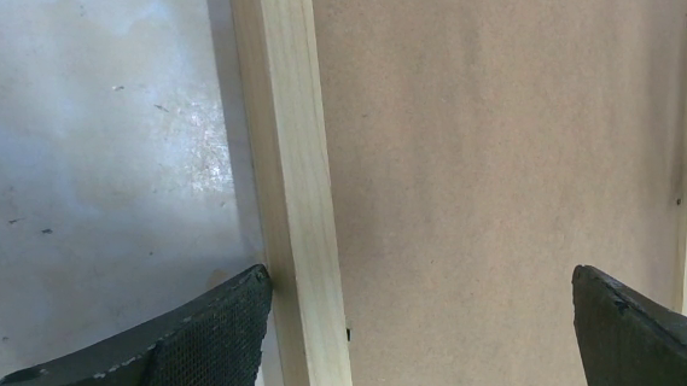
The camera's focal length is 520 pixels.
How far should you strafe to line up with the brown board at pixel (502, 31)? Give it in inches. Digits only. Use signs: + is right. 1.3
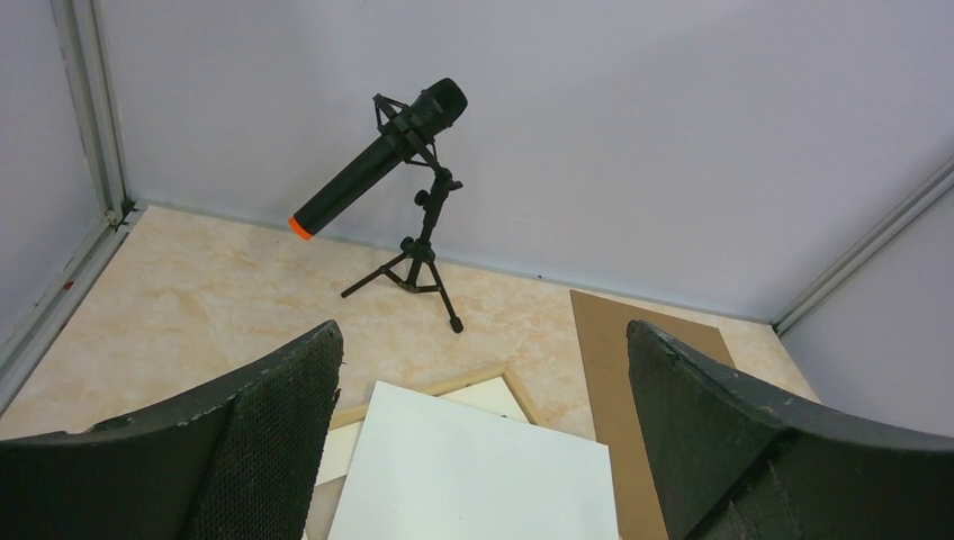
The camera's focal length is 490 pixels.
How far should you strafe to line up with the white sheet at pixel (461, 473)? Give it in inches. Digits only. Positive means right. -1.0
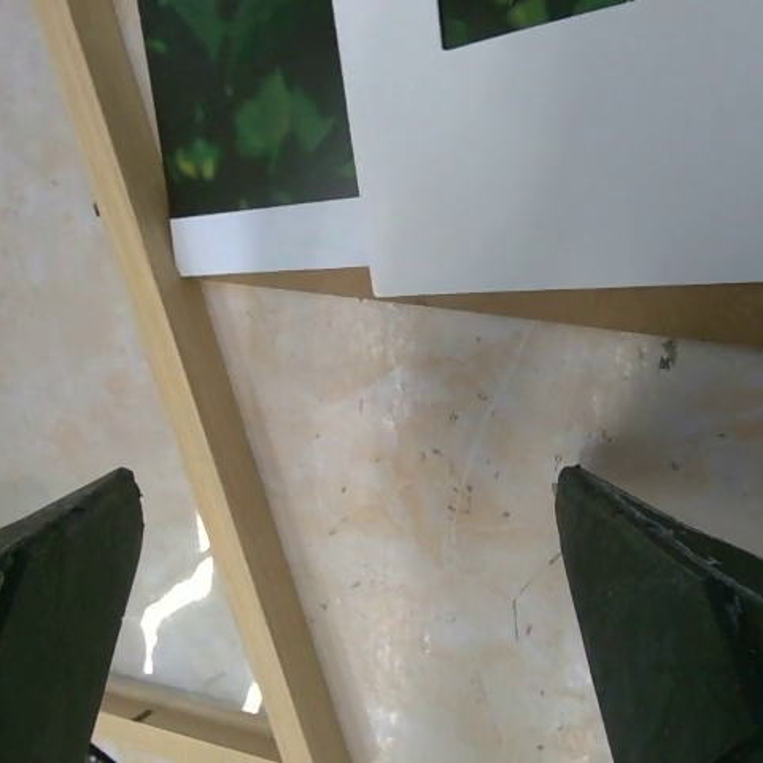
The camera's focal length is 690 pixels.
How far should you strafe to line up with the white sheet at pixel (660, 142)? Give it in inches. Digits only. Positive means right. 2.2
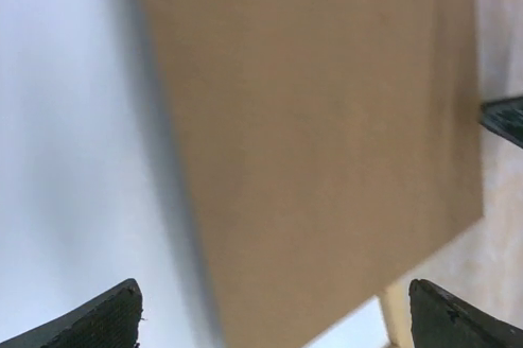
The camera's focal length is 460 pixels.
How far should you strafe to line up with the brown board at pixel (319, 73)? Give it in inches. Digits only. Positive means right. 1.0
